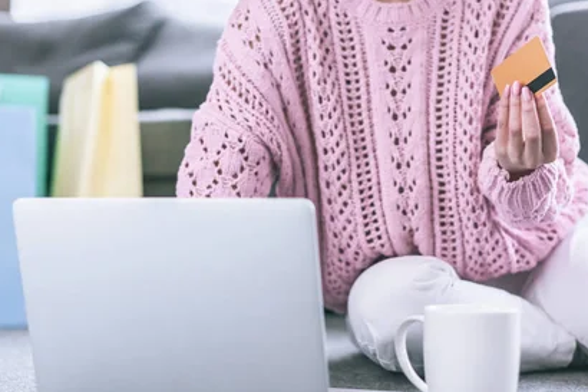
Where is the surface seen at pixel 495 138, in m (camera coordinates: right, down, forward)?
(0.23, -0.06, 1.09)

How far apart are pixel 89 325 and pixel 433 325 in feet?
0.96

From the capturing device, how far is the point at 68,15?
2.66 metres

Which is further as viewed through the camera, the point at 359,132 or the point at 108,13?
the point at 108,13

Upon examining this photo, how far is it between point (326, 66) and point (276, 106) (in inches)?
3.3

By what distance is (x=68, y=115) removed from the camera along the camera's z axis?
2075 millimetres

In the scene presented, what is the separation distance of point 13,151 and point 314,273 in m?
1.17

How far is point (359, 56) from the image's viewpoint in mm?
1195

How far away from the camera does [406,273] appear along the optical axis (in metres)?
1.13

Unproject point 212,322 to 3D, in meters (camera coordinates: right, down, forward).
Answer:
(-0.06, 0.10, 0.79)

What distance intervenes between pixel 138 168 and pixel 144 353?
1.13 metres

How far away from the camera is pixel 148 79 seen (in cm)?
240

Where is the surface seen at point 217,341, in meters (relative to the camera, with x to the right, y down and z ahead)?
(-0.06, 0.12, 0.79)

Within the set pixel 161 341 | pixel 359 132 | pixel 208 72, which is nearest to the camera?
pixel 161 341

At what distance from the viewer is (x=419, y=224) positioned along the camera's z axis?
1.18 meters

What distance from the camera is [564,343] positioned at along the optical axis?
115 centimetres

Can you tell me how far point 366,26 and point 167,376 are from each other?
0.54m

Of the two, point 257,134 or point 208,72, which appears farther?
point 208,72

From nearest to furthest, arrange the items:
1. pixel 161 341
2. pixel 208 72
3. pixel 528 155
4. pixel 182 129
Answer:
1. pixel 161 341
2. pixel 528 155
3. pixel 182 129
4. pixel 208 72

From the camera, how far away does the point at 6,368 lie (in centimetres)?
127

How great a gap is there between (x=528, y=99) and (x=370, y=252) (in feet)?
1.10

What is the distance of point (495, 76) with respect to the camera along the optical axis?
96 cm

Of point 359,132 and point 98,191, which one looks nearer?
point 359,132
